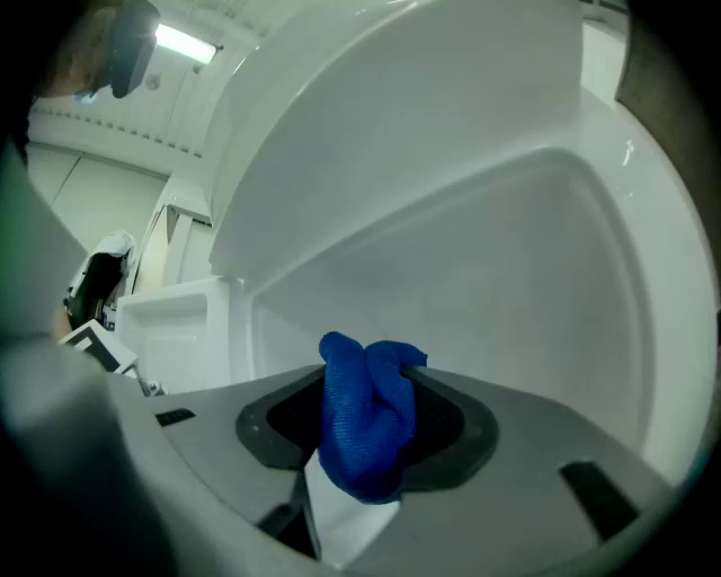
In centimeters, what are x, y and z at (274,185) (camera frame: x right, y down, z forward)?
(-4.7, -5.4, 7.8)

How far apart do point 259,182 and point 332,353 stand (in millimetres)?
106

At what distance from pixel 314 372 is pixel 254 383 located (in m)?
0.034

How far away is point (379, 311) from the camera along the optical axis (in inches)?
8.06

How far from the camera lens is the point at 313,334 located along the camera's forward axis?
0.613 ft

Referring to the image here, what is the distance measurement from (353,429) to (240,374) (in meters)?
0.135

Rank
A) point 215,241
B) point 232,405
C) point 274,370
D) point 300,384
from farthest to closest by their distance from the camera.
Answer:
point 274,370 > point 215,241 > point 300,384 > point 232,405

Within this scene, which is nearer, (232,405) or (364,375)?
(232,405)

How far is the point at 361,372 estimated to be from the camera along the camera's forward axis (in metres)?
0.093

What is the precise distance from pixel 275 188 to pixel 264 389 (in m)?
0.104

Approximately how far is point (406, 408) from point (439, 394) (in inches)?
0.95

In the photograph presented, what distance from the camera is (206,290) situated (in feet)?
0.505

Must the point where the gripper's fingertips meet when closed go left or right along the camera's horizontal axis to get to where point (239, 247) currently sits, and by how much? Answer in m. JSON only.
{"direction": "left", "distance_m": 0.094}

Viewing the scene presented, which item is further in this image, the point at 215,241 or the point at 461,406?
the point at 215,241

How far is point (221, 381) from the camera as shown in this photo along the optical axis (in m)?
0.129

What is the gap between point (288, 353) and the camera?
168 mm

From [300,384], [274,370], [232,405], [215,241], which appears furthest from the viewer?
[274,370]

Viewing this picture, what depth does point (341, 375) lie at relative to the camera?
0.089 meters

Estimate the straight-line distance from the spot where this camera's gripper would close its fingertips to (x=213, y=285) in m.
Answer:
0.177

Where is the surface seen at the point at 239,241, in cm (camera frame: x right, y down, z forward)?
(-9.7, -3.5, 11.5)

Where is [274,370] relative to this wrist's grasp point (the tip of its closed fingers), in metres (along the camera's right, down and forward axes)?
(-0.084, 0.034, 0.047)

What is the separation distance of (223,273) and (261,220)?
105 millimetres

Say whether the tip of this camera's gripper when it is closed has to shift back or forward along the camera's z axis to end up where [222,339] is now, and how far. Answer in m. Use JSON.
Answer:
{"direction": "forward", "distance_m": 0.036}

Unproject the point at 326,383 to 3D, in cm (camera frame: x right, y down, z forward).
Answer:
(-2.1, 5.7, 9.0)

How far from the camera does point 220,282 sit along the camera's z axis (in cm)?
15.9

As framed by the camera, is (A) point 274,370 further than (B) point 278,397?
Yes

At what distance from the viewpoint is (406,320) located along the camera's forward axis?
196 millimetres
